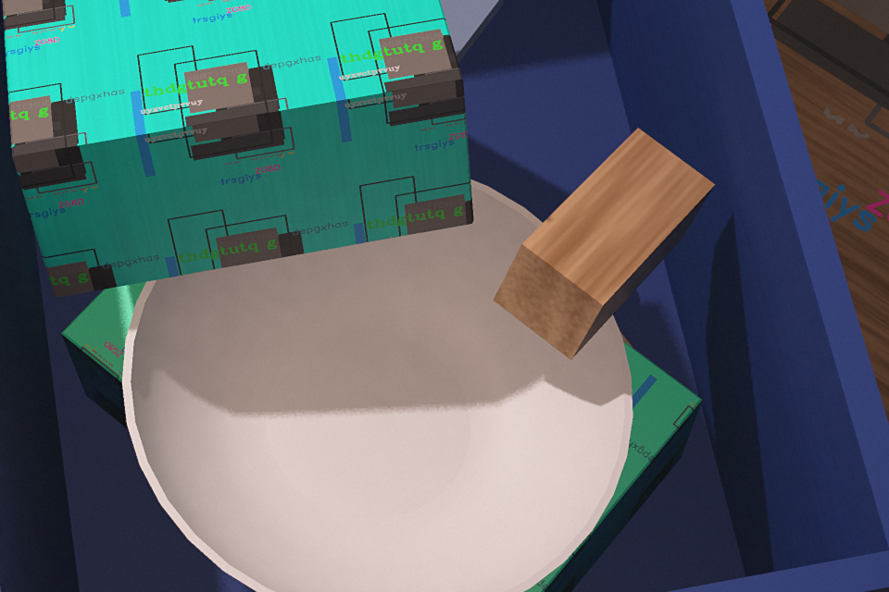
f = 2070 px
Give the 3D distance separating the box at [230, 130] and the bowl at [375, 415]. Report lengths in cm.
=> Approx. 14.1 cm.
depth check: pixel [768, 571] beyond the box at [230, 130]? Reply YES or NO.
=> YES.
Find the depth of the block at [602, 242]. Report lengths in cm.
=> Approx. 74.3 cm.
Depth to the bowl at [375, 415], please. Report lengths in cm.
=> Approx. 78.2 cm.
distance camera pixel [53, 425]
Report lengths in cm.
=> Approx. 87.7 cm.
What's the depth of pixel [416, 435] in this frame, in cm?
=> Approx. 78.1 cm.
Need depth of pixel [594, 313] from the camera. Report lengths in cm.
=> Approx. 73.0 cm.
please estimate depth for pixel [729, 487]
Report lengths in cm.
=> Approx. 87.7 cm.
